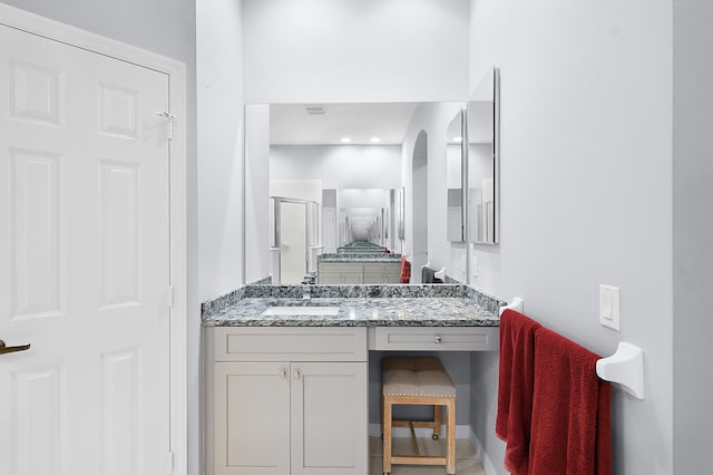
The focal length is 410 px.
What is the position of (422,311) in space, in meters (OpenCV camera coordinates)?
(0.34, 0.38, 2.09)

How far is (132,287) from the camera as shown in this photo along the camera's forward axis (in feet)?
5.54

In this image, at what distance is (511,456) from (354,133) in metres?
1.94

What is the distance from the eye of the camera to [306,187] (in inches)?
102

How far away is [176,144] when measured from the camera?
5.95 feet

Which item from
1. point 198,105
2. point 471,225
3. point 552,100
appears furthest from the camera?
point 471,225

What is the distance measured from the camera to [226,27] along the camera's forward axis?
2.20 metres

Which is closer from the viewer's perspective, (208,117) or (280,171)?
(208,117)

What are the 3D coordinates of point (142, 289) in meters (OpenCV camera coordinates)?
(-0.89, 0.22, 1.72)

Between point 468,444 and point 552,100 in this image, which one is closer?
point 552,100

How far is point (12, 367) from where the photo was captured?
138cm

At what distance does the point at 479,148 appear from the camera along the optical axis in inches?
84.3

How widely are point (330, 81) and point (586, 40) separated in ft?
5.13

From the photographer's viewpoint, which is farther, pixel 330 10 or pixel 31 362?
pixel 330 10

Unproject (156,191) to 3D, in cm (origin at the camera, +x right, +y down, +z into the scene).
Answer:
(-85, -20, 175)

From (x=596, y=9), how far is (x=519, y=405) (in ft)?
4.04

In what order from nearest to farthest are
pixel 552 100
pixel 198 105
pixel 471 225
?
pixel 552 100
pixel 198 105
pixel 471 225

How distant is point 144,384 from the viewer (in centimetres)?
174

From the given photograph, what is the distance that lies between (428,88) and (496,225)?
3.28 feet

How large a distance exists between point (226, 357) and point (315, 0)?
6.77 feet

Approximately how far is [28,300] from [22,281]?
68 mm

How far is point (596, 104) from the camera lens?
1136mm

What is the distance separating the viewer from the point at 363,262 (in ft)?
8.49
